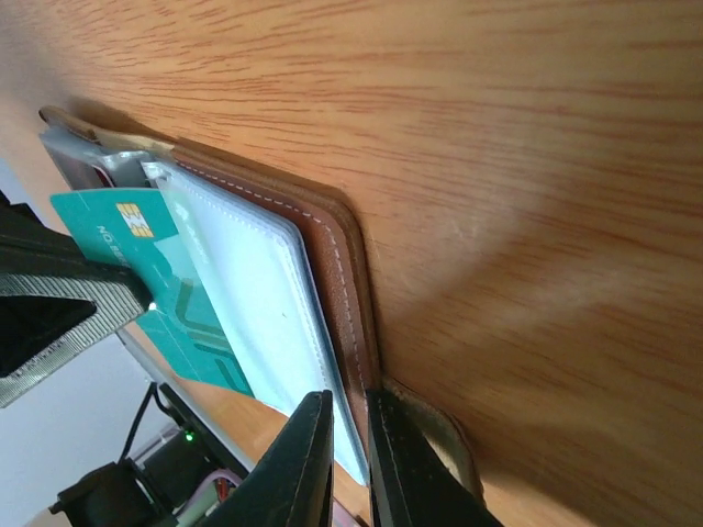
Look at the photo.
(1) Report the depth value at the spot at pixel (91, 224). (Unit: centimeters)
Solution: 12.6cm
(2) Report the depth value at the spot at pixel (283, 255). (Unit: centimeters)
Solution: 7.9cm
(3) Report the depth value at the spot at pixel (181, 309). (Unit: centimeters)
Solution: 14.2cm
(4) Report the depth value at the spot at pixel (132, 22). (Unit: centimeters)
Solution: 8.4cm
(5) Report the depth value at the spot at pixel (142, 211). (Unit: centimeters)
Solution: 11.6cm
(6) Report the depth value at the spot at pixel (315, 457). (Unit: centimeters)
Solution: 7.2cm
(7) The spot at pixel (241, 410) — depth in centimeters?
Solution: 25.5cm
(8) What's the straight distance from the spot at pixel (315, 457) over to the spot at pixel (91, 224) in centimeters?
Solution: 9.9cm
